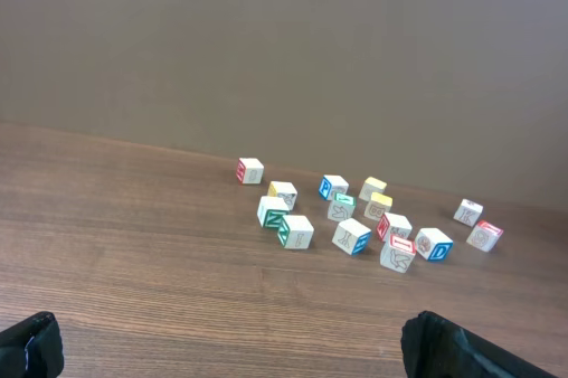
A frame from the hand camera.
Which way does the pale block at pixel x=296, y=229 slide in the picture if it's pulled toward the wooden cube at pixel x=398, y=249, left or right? right
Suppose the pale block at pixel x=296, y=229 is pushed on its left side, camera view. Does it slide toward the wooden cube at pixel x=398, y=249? yes
